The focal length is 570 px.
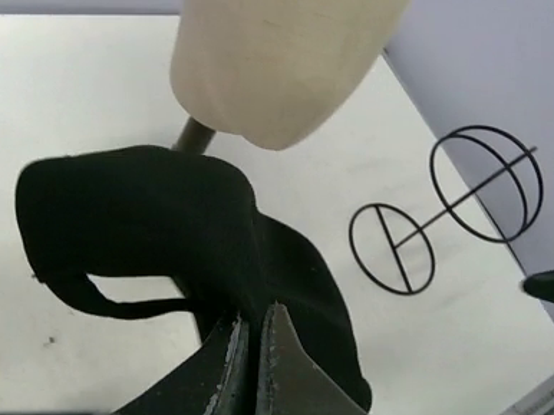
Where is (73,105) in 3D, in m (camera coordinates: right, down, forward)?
(-0.240, -0.119, 0.676)

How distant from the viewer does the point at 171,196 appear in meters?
0.14

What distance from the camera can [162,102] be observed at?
0.74 metres

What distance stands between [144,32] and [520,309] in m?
0.68

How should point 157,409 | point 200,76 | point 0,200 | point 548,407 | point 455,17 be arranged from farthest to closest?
1. point 455,17
2. point 548,407
3. point 0,200
4. point 200,76
5. point 157,409

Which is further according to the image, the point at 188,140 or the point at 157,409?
the point at 188,140

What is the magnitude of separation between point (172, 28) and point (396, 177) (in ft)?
1.31

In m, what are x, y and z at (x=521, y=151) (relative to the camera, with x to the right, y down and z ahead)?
(0.399, -0.091, 0.921)

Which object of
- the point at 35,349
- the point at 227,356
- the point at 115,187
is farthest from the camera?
the point at 35,349

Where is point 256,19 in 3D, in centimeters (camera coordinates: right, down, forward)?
(-1.3, -11.4, 35.2)

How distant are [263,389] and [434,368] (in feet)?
2.23

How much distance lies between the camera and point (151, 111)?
725 mm

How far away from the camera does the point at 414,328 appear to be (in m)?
0.73

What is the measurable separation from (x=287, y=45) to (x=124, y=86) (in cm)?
42.4

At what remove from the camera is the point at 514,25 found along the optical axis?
896mm

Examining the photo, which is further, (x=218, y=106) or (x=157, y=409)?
(x=218, y=106)

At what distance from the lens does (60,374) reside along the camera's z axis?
51.2cm

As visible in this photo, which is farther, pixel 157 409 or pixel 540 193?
pixel 540 193

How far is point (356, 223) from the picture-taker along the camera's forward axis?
78.6 cm

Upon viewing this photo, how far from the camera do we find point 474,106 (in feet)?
3.20

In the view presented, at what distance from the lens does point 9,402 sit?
0.48 metres

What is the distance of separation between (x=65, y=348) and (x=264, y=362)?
48.2 cm

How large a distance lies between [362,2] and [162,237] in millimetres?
255
